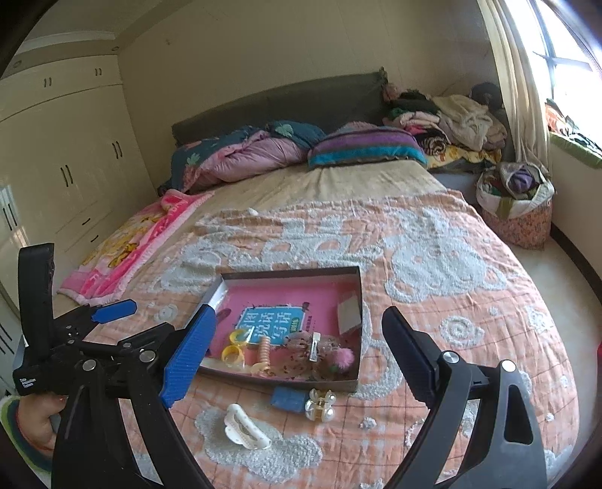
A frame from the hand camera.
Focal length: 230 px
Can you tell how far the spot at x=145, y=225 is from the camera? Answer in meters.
approx. 1.030 m
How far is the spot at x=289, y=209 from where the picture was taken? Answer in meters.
approx. 0.767 m
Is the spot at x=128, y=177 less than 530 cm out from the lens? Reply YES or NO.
YES
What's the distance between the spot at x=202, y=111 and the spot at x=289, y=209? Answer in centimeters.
approx. 202.8 cm
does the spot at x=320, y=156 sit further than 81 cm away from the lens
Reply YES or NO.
YES
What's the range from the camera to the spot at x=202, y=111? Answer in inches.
approx. 77.7 in
